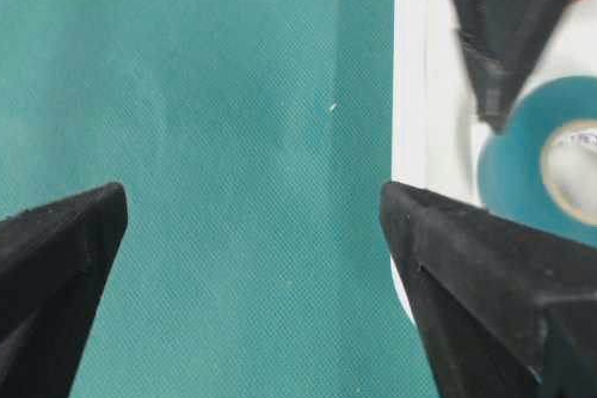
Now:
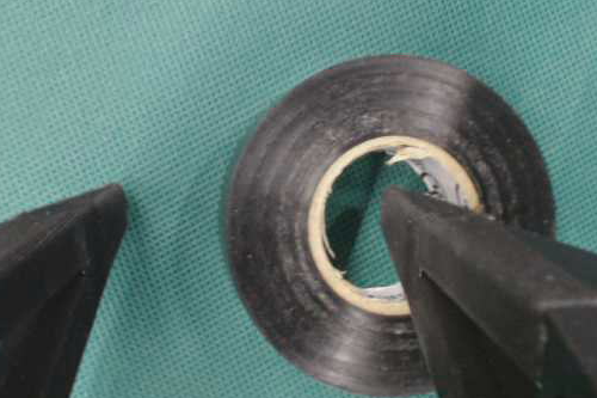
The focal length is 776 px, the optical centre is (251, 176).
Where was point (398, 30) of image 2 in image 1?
out of view
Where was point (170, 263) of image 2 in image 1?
out of view
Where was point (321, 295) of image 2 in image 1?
out of view
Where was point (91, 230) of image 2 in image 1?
on the gripper
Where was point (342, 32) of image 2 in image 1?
out of view
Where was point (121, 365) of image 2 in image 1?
out of view
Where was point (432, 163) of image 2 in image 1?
out of view
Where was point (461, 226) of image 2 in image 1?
on the gripper
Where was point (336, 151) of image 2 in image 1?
out of view
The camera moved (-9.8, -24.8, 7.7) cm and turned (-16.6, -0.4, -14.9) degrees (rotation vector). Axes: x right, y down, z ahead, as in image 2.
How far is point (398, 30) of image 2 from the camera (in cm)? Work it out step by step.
In image 1: out of view, so can't triangulate
Depth ≈ 17.5 cm
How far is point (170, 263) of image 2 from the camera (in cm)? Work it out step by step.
In image 1: out of view, so can't triangulate
Depth ≈ 16.9 cm
